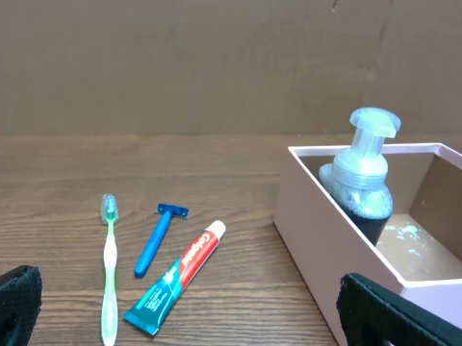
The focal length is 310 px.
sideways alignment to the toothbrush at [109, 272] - left by 0.077 metres
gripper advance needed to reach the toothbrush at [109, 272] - 0.160 metres
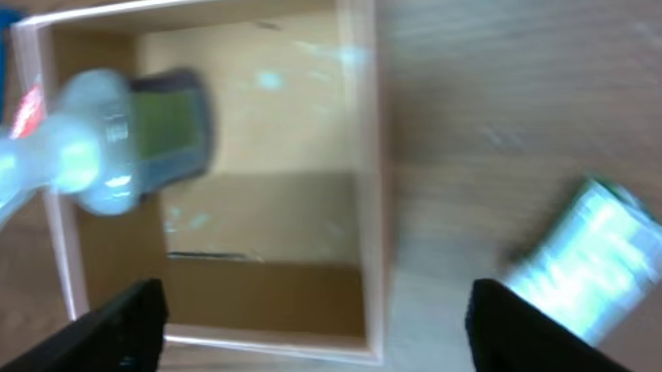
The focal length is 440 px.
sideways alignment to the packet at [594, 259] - right by 0.168 metres
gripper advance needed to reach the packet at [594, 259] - 0.135 metres
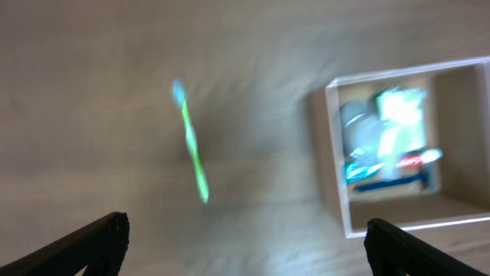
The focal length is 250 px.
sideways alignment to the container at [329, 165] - right by 0.110 metres
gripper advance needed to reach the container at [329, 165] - 0.206 metres
